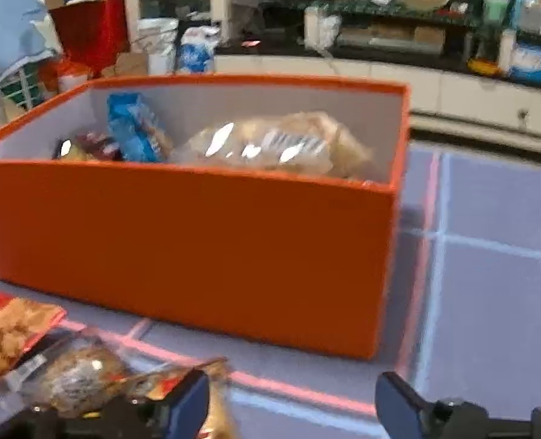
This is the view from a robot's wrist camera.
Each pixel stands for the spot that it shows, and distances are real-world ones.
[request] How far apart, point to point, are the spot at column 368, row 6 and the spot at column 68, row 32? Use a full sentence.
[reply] The straight-line distance between the spot at column 368, row 6 and the spot at column 68, row 32 is 1.27 m.
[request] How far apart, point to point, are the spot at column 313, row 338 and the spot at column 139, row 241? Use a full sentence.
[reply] The straight-line distance between the spot at column 313, row 338 and the spot at column 139, row 241 is 0.10 m.
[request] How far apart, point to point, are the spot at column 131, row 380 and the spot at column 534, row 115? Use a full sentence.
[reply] The straight-line distance between the spot at column 131, row 380 and the spot at column 534, row 115 is 1.48 m.
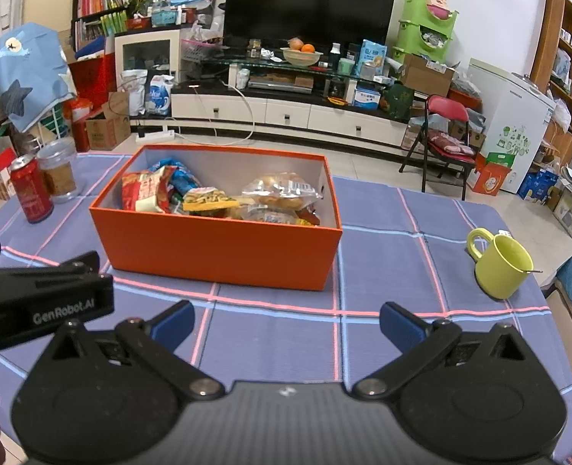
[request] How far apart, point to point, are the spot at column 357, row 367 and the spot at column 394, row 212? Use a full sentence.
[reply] The straight-line distance between the spot at column 357, row 367 and the spot at column 394, row 212 is 0.32 m.
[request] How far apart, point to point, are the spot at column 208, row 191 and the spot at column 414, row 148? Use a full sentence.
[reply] The straight-line distance between the spot at column 208, row 191 and the spot at column 414, row 148 is 1.41 m.
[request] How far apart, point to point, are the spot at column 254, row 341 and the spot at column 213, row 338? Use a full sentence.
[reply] The straight-line distance between the spot at column 254, row 341 and the spot at column 213, row 338 is 0.05 m.
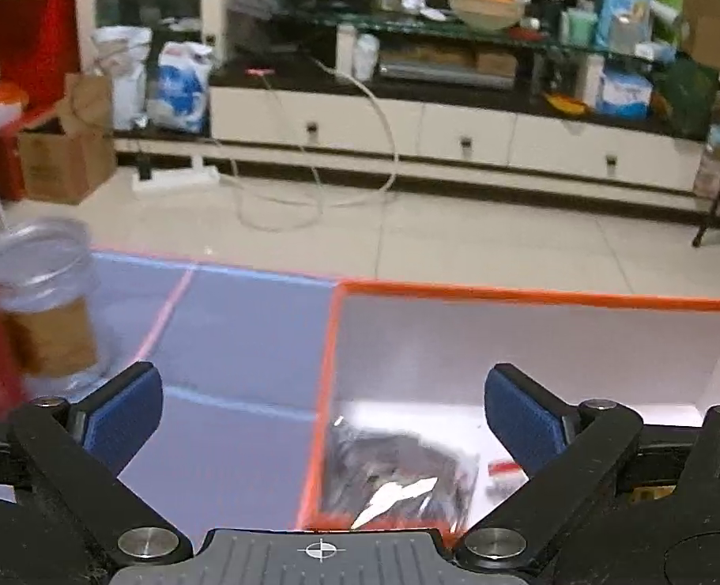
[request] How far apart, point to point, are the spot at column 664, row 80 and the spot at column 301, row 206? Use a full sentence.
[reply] The straight-line distance between the spot at column 664, row 80 and the spot at column 301, row 206 is 1.03 m.
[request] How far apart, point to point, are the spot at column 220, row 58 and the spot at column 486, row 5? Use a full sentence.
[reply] The straight-line distance between the spot at column 220, row 58 and the spot at column 486, row 5 is 0.75 m.
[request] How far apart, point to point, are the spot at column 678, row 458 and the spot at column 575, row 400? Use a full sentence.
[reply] The straight-line distance between the spot at column 678, row 458 and the spot at column 575, row 400 is 0.33 m.
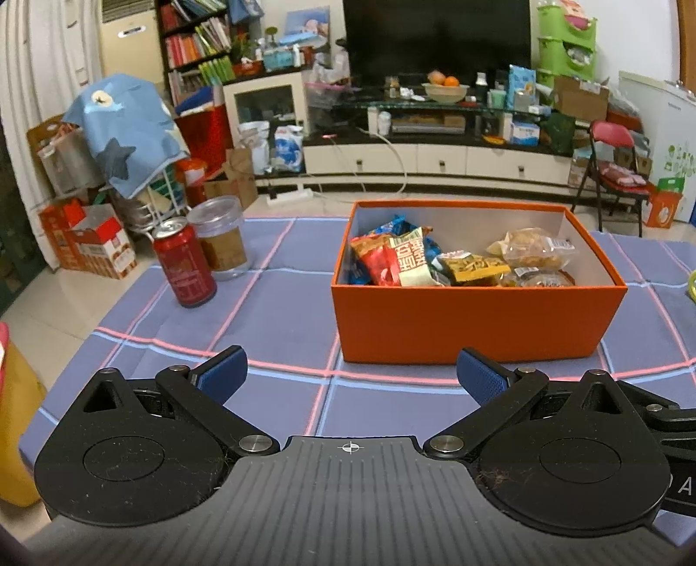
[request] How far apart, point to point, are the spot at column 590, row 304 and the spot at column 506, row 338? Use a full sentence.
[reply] The straight-line distance between the spot at column 590, row 304 and the spot at column 506, row 338 is 0.09 m.
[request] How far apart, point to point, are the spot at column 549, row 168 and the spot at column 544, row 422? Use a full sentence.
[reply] The straight-line distance between the spot at column 549, row 168 and the spot at column 544, row 422 is 1.69 m.
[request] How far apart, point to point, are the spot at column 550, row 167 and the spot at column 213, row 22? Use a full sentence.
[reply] The straight-line distance between the spot at column 550, row 167 and the spot at column 213, row 22 is 2.13 m.
